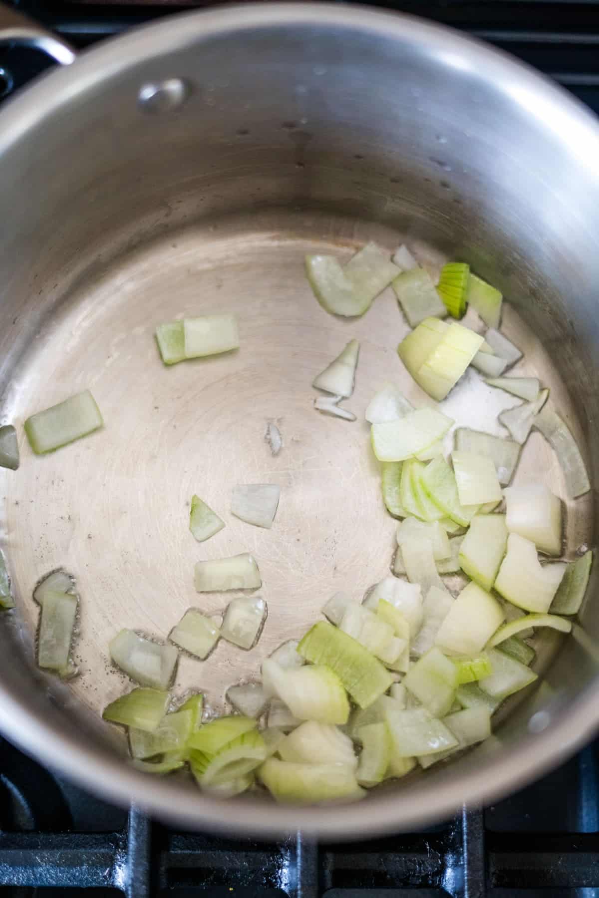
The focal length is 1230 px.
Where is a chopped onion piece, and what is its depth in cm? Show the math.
Location: (309, 782)
Edges: (258, 777), (363, 790)
Span in pixels = √((363 - 258)² + (790 - 777)²) = 106 px
Real span ≈ 2.9 cm
Distance from the camera = focal length × real span / span in pixels = 1230 × 2.9 / 106 = 33.7 cm
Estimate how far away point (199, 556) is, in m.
0.381
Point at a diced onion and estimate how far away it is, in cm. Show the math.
Location: (564, 452)
Edges: (543, 408), (584, 493)
Span in pixels = √((584 - 543)² + (493 - 408)²) = 94 px
Real span ≈ 3.0 cm
Distance from the camera = focal length × real span / span in pixels = 1230 × 3.0 / 94 = 39.3 cm
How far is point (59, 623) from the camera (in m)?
0.368
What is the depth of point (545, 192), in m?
0.364
